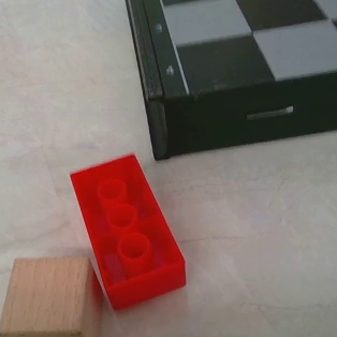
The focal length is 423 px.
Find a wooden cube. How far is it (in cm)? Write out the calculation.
Pixel: (51, 308)
Opposite edges: (2, 309), (101, 309)
Span in the image = 101 − 2 = 99 px
Real span ≈ 3.7 cm
Distance = focal length × real span / span in the image = 423 × 3.7 / 99 = 15.8 cm
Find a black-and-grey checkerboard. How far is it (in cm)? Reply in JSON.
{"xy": [308, 35], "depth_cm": 20.8}
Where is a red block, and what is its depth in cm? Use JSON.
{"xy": [128, 230], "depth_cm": 16.8}
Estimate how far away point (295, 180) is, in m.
0.20
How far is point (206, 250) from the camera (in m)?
0.19
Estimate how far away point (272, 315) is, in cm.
16.6
